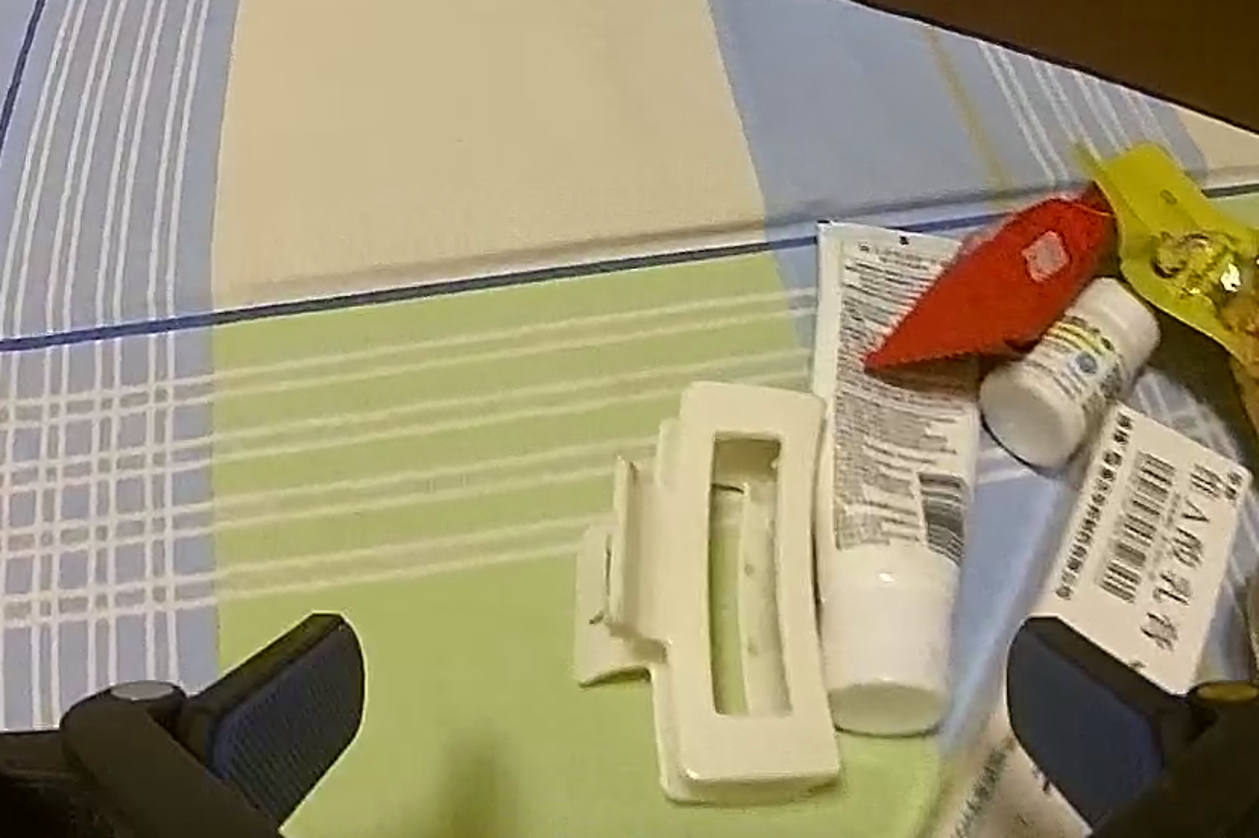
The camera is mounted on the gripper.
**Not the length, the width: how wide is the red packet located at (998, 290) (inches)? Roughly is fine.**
Approx. 1 in

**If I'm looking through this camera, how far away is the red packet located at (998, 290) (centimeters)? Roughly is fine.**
Approx. 25 cm

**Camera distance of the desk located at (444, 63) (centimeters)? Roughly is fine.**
Approx. 32 cm

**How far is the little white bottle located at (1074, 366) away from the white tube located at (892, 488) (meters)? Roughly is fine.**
Approx. 0.05 m

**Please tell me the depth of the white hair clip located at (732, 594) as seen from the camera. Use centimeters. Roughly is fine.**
Approx. 22 cm

